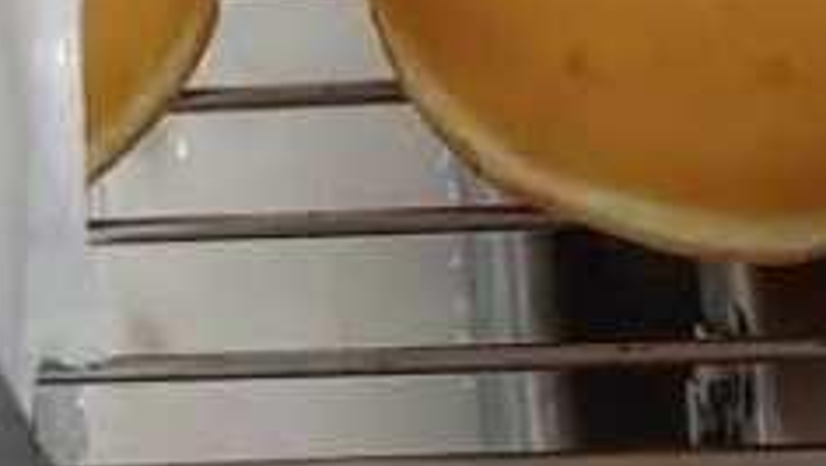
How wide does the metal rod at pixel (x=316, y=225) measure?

That'd be about 0.005 metres.

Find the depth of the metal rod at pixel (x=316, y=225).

Its depth is about 0.697 metres.

